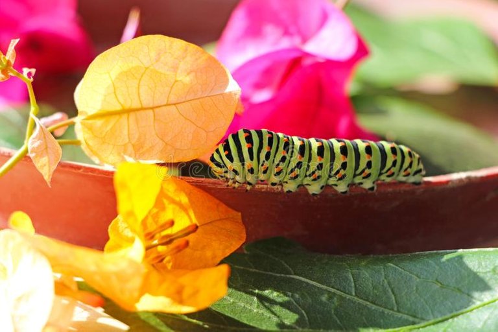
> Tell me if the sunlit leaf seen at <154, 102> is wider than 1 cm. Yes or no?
yes
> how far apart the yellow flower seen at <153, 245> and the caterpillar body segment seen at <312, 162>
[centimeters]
They're about 3.8 cm apart.
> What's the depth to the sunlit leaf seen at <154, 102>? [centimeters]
17.5 cm, roughly.
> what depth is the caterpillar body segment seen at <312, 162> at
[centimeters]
Roughly 18.8 cm from the viewpoint.
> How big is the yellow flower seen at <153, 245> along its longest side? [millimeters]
Maybe 33 mm.
